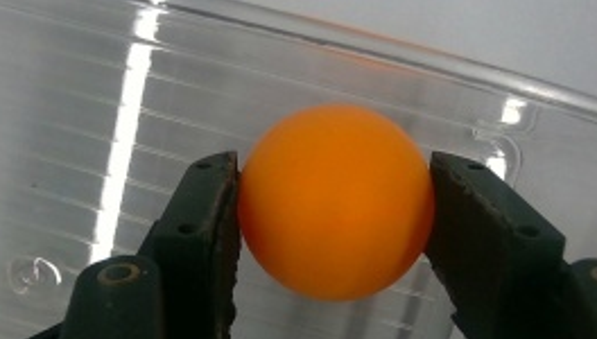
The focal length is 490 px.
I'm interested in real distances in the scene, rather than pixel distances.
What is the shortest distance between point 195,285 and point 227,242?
0.039 ft

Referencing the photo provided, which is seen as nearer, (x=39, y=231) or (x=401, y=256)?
(x=401, y=256)

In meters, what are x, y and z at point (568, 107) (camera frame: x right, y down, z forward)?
(0.076, -0.018, 0.138)

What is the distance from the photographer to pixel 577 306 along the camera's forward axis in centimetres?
6.3

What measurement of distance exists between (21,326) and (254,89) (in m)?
0.107

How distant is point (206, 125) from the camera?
142 mm

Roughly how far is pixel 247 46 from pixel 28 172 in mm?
77

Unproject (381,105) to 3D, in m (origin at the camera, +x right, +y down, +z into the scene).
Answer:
(0.024, -0.018, 0.140)

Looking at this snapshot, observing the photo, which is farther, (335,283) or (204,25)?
(204,25)

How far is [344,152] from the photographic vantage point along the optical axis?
84mm

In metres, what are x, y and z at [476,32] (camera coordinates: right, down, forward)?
(0.049, -0.038, 0.136)

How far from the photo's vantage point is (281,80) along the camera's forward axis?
0.458ft

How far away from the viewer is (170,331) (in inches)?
2.84

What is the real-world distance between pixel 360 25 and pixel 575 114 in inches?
2.58

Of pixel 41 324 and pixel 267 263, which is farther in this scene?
pixel 41 324

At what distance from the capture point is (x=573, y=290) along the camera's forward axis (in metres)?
0.065

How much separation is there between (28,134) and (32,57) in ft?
0.075

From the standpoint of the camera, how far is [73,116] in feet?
0.470

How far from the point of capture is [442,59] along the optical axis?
0.138m

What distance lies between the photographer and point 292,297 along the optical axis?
150 mm

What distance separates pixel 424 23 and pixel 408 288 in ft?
0.252
